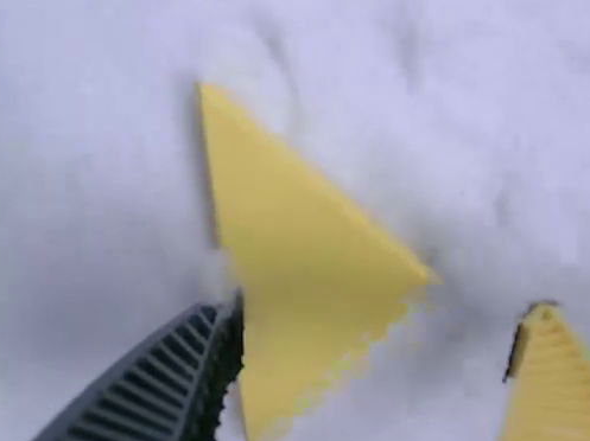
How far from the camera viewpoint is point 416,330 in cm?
14.1

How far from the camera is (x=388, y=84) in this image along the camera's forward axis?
0.12 meters

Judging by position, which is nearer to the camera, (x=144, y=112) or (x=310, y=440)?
(x=144, y=112)

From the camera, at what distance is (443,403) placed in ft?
0.49

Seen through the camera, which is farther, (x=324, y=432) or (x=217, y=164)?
(x=324, y=432)

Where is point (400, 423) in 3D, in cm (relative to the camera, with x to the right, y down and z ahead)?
(2.9, 5.6, 15.2)

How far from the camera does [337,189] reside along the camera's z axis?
0.413 feet

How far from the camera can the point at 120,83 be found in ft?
0.37

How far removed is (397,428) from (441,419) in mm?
12

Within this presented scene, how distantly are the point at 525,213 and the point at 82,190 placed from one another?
0.10 m

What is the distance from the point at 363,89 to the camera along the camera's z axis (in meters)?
0.12

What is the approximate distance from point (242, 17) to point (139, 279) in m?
0.07

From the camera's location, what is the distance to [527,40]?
11.6cm

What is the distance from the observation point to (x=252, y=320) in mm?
131

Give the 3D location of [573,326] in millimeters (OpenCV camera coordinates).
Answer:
(71, 27, 144)

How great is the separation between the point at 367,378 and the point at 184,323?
59 millimetres

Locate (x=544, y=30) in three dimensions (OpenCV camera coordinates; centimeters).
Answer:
(5.2, -4.0, 11.5)

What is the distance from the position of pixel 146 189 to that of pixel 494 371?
0.333 ft

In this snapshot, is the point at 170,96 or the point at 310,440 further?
the point at 310,440

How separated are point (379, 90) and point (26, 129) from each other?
78 millimetres

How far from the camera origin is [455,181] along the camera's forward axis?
0.417 feet
